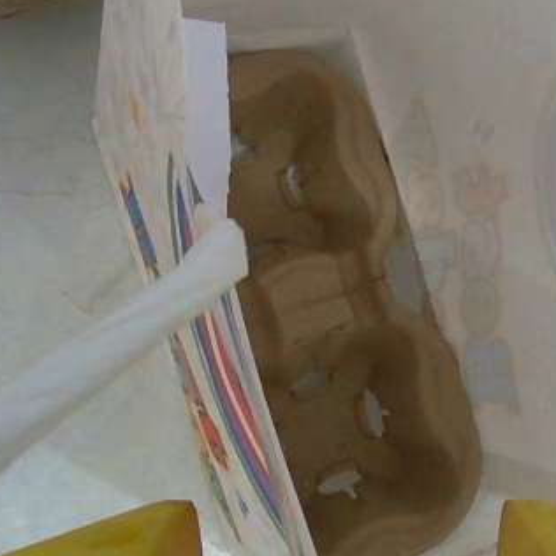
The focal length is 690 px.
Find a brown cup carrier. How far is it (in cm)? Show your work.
Location: (336, 363)
Opposite edges: (256, 53), (418, 555)
Apparent span = sqrt((418 - 256)^2 + (555 - 53)^2) = 527 px
Actual span ≈ 21.9 cm
Depth = focal length * actual span / apparent span = 690 * 21.9 / 527 = 28.7 cm
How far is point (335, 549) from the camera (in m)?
0.28
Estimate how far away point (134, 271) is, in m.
0.31
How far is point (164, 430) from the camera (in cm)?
31.0
